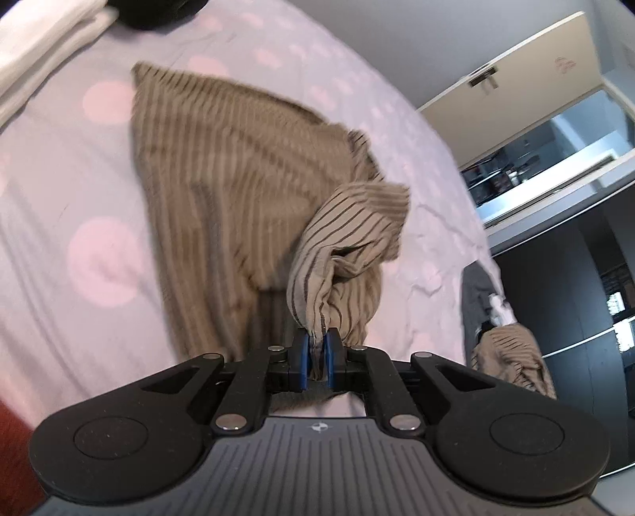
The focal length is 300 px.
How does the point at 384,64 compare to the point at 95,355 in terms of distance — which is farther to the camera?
the point at 384,64

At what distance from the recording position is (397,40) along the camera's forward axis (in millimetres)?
1455

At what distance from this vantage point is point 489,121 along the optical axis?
184.3cm

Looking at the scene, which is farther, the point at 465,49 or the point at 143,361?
the point at 465,49

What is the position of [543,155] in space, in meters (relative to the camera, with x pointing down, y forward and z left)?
(-1.591, 3.149, -3.270)

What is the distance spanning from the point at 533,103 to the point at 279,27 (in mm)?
2179

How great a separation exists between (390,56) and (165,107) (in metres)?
1.898

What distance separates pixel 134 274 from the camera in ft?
0.653

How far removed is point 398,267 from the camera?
47.6 centimetres

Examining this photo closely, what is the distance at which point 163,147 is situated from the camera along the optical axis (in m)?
0.234

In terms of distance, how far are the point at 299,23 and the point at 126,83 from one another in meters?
0.760

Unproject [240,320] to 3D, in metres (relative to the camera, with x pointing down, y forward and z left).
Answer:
(0.044, 0.229, 0.062)

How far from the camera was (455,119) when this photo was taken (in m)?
1.876

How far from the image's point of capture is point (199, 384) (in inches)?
2.90

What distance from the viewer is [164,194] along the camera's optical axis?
221 millimetres

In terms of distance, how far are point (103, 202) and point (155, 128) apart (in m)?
0.089

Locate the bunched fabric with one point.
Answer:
(345, 254)

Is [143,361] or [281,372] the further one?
[143,361]
